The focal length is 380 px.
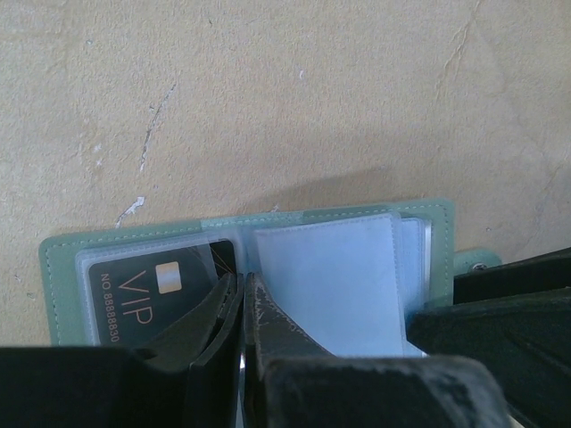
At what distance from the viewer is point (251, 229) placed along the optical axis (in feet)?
0.517

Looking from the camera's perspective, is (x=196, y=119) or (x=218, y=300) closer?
(x=218, y=300)

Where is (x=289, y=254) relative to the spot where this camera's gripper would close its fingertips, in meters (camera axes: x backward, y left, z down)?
(-0.010, -0.018, -0.010)

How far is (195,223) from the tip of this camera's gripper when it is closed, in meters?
0.030

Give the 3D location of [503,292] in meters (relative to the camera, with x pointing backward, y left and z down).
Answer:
(-0.166, -0.092, 0.033)

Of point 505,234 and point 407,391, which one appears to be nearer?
point 407,391

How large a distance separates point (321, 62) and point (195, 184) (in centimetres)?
7.5

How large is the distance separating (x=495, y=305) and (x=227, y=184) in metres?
0.108

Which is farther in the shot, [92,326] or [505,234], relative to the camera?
[505,234]

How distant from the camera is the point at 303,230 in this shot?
6.19 inches

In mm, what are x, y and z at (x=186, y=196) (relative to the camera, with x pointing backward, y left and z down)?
(-150, 40, -7)

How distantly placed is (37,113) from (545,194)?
0.805 ft

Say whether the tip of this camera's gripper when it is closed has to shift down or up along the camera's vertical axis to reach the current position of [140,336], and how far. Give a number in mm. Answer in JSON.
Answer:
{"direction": "down", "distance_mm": 21}

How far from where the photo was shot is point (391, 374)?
0.032 meters

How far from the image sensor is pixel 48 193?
134mm

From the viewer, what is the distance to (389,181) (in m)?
0.181

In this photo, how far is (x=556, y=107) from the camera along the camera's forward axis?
213 mm

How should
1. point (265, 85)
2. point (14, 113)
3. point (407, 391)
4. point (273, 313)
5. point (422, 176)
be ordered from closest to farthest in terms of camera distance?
point (407, 391) < point (273, 313) < point (14, 113) < point (265, 85) < point (422, 176)

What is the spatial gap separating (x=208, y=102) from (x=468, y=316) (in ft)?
0.415

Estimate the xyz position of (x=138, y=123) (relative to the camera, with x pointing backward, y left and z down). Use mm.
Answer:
(-143, 56, -34)

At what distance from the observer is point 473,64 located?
19.3 cm

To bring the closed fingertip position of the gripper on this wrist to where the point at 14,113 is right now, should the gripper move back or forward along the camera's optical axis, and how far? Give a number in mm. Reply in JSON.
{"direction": "back", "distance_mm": 18}

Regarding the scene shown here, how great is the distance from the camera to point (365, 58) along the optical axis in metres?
0.173

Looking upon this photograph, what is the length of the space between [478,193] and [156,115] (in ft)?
0.523

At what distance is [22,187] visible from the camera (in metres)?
0.131

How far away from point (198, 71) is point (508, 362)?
0.507 feet

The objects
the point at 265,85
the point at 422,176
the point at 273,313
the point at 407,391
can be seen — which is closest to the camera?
the point at 407,391
